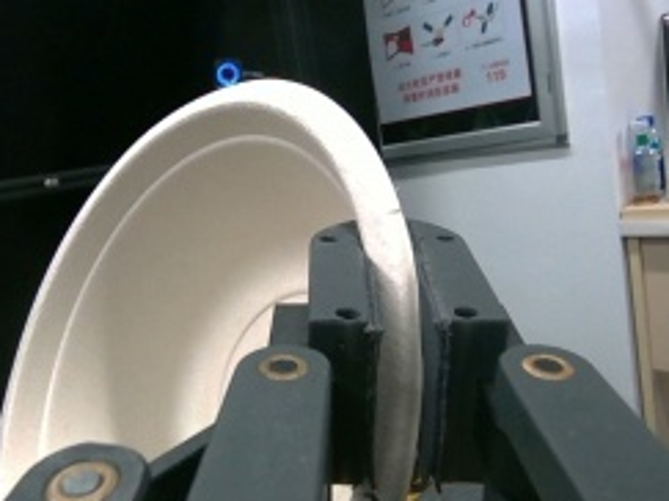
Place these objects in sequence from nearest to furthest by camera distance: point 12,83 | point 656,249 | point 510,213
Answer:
point 12,83 → point 656,249 → point 510,213

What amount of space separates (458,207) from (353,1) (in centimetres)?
63.6

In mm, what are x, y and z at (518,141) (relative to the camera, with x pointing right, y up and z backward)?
(475, 280, -1532)

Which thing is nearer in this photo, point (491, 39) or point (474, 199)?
point (491, 39)

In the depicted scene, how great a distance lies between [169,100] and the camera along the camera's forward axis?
1.445 metres

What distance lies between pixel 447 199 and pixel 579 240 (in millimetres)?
389

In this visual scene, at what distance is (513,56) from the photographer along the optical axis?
1.480 metres

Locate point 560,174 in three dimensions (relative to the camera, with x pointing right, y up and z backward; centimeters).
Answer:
(56.7, 19.1, -149.8)

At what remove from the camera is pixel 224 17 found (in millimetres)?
1523

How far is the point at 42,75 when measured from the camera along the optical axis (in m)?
1.239

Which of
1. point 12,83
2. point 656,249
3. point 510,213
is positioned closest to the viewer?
point 12,83

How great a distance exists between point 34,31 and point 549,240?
1308 mm

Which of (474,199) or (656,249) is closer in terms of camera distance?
(656,249)

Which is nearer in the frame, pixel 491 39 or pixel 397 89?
pixel 491 39

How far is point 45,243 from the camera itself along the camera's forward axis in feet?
4.147

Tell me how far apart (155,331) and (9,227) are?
45.84 inches

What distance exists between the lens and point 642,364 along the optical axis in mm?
1500

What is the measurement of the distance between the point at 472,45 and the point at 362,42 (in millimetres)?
287

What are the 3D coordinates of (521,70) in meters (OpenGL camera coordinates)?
(0.466, 0.449, -1.475)

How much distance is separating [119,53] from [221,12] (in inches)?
12.11

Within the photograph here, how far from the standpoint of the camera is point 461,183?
5.568 feet

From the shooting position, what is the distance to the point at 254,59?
1.598 meters

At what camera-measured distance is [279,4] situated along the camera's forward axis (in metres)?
1.549
